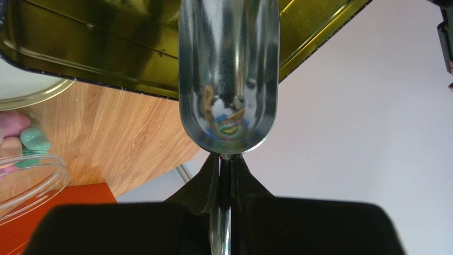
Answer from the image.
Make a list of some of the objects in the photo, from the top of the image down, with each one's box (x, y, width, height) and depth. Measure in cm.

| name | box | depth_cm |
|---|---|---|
| gold metal tin | [0, 79, 74, 32] | 17.8 |
| pastel candy | [0, 111, 31, 26] | 16.2 |
| pastel candy | [20, 124, 31, 27] | 17.1 |
| pastel candy | [14, 146, 32, 22] | 17.4 |

